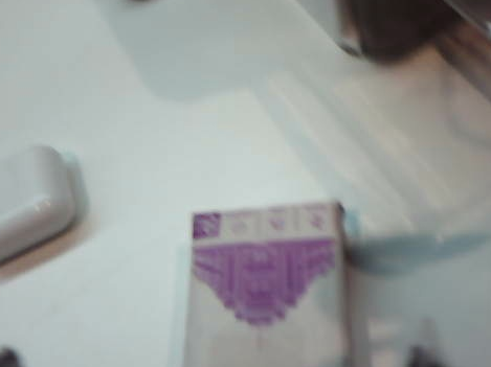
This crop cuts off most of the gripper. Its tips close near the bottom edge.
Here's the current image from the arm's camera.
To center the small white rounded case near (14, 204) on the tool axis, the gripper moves 94 mm to the left and 29 mm down.
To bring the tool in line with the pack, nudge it right.
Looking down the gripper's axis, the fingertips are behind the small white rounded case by 102 mm.
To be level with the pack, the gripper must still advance 36 mm.
